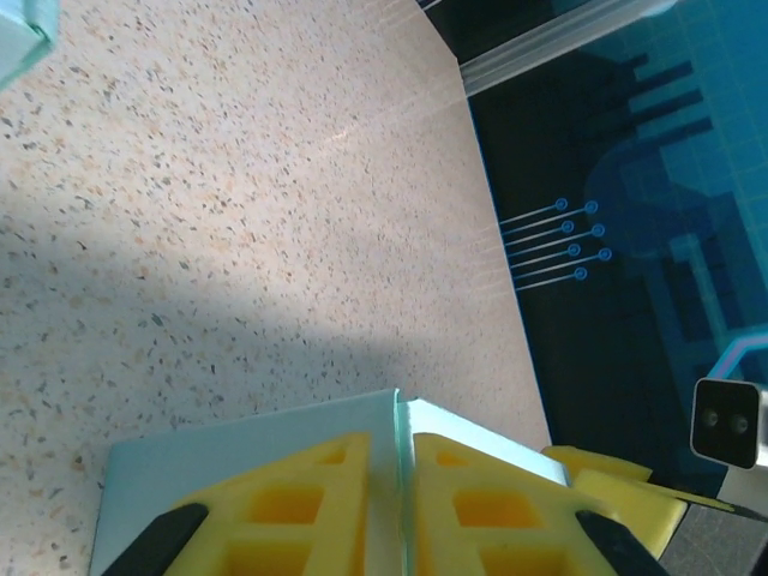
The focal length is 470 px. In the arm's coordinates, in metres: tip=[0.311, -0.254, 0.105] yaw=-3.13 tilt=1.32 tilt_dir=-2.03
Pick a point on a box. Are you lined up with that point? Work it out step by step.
Box: at (402, 420)
Spot straight below the gripper: (174, 485)
Offset right in the image: about 0.001 m
Offset up in the image: about 0.008 m
Image right, in the arm's axes = (cos(yaw), sin(yaw)) = (cos(-3.13), sin(-3.13)) = (-1.000, -0.012)
Image up, in the arm's axes = (-sin(yaw), cos(yaw)) = (0.012, -1.000)
Move = offset right * image right + offset up * image up = 0.001 * (-1.000, -0.012) + 0.008 * (0.012, -1.000) = (-0.001, -0.008) m
Target = tip + move = (0.311, -0.254) + (-0.001, -0.008) = (0.310, -0.262) m
Distance to move = sqrt((-0.001)^2 + (-0.008)^2) = 0.008 m
Lined up (within 0.02 m)? 0.008 < 0.02, so yes
